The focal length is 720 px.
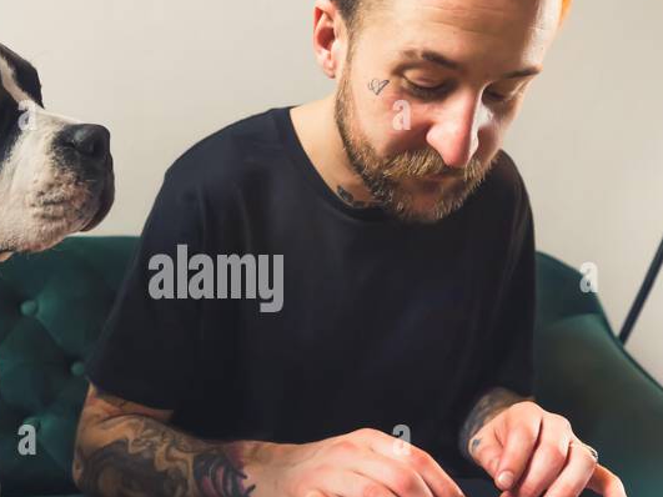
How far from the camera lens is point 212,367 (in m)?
0.89

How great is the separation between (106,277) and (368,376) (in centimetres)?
53

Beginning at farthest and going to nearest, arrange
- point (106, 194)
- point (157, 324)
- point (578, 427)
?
point (578, 427), point (157, 324), point (106, 194)

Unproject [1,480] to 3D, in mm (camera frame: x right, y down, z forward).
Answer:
(-545, 382, 1091)

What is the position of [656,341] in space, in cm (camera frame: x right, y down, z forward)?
(63, 20, 156)

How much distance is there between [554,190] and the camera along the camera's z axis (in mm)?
1364

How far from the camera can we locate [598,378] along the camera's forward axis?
1.21 meters

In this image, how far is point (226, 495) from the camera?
79 cm

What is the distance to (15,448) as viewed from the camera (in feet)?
3.60

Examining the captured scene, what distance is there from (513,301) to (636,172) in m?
0.47

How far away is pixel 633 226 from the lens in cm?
143

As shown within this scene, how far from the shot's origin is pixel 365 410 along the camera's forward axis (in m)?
0.93

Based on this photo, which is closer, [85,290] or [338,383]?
[338,383]

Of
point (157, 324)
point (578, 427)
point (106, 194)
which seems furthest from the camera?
point (578, 427)

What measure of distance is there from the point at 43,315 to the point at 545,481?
80 cm

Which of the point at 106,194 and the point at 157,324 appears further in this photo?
the point at 157,324

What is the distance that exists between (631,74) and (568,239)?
0.94ft

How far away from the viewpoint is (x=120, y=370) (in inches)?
32.9

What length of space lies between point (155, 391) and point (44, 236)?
0.87ft

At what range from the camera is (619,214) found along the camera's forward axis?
1.41m

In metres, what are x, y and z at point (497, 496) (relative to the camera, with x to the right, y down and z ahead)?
(0.19, 0.30, 0.88)

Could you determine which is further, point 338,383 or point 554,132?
point 554,132

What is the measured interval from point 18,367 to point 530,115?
0.95 meters
